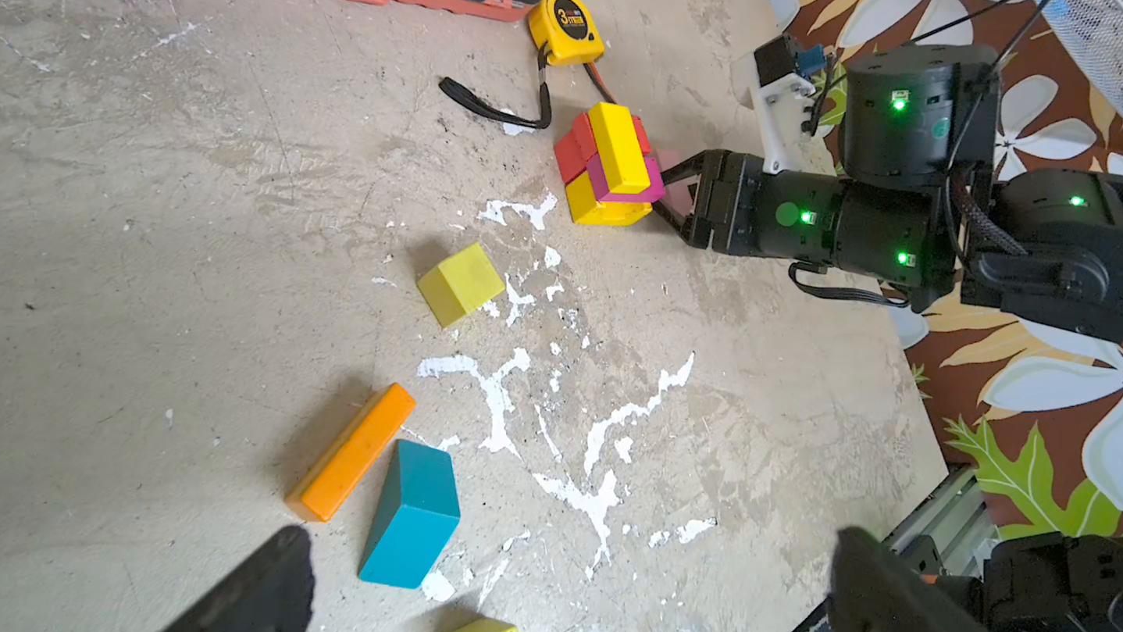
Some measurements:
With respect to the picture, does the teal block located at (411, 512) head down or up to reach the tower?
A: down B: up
B
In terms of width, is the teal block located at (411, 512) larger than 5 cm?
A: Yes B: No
B
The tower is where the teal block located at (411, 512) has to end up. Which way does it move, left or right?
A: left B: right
B
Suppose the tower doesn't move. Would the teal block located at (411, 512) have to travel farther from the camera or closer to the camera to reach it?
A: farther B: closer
A
